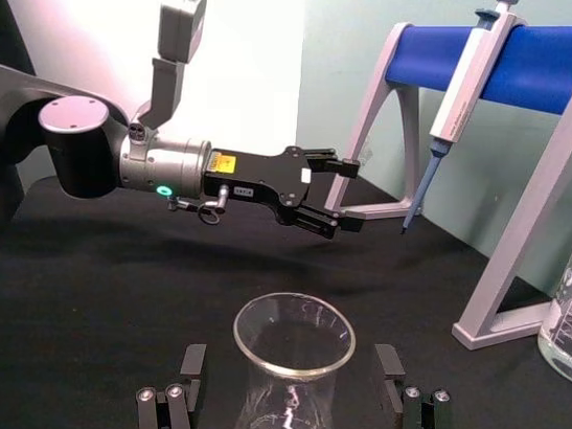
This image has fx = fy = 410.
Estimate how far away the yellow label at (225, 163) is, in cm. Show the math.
True size ≈ 2.3 cm
Edges: (211, 160), (235, 166)
Apparent size = √((235 - 211)² + (166 - 160)²) = 25 px
Depth = focal length × true size / apparent size = 410 × 2.3 / 25 = 37.7 cm
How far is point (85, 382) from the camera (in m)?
0.307
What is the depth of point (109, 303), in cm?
39.5
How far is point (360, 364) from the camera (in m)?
0.343
